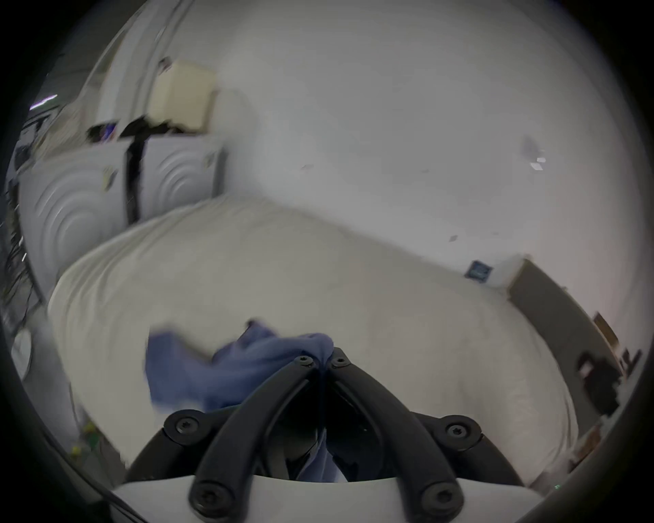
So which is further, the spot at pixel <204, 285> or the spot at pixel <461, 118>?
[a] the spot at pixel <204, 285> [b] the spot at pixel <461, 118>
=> b
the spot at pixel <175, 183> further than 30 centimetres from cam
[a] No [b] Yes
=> b
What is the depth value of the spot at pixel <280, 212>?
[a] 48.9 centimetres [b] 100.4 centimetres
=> b
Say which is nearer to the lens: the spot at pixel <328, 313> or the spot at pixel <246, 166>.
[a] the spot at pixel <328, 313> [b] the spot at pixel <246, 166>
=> a
